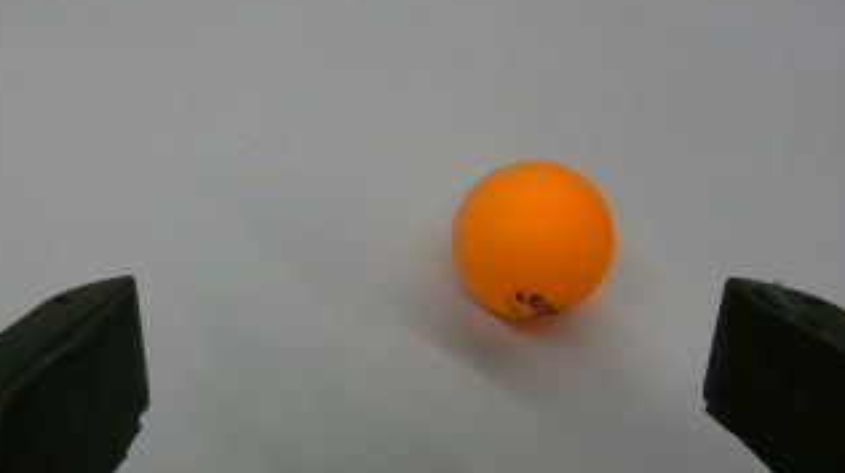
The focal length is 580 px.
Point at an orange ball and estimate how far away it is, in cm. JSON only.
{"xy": [533, 228], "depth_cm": 13.0}
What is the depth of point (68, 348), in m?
0.067
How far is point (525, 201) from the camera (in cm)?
13.3
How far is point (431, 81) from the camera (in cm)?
21.2
